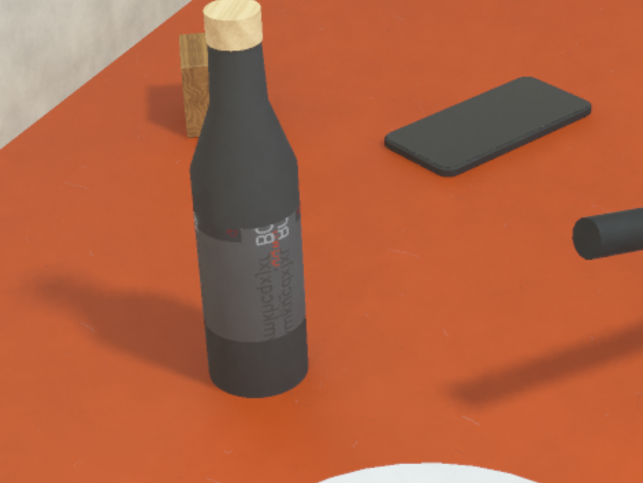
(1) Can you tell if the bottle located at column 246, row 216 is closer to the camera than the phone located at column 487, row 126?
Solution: Yes.
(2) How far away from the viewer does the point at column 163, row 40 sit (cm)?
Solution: Around 135.7 cm.
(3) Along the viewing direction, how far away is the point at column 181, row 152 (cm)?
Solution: Around 118.1 cm.
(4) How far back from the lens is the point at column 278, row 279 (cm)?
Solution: Around 88.0 cm.
